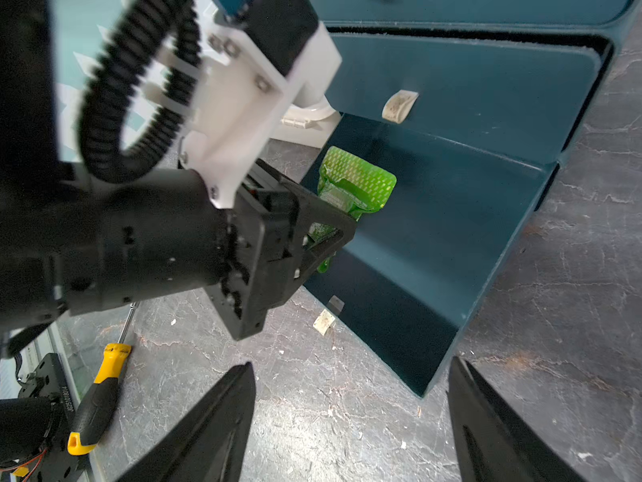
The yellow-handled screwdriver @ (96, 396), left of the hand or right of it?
left

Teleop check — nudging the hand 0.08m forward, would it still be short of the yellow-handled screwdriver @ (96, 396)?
yes

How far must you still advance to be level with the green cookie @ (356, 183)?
approx. 14.7cm

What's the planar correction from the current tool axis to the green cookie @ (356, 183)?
0.6cm right and 2.5cm up

